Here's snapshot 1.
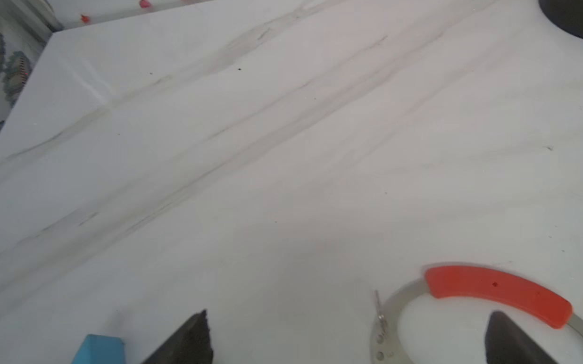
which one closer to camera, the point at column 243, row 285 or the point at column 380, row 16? point at column 243, row 285
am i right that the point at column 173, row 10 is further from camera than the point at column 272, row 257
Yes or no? Yes.
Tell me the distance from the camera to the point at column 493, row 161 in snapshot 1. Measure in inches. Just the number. 8.6
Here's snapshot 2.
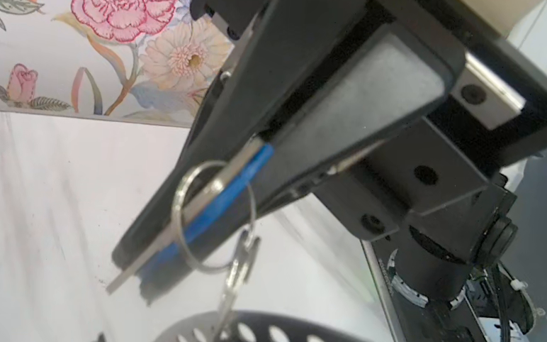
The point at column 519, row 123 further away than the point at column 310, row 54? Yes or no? Yes.
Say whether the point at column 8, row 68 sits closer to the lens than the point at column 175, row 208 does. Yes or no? No.
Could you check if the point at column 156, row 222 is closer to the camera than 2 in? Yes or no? No.
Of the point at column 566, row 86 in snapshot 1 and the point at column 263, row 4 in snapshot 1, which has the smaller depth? point at column 566, row 86 in snapshot 1
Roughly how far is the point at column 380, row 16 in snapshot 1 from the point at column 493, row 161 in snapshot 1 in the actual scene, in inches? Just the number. 7.7
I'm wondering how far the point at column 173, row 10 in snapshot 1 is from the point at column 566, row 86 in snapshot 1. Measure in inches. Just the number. 17.3
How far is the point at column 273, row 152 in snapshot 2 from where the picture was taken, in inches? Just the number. 4.1
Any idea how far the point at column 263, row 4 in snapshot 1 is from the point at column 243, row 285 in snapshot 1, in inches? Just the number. 12.0
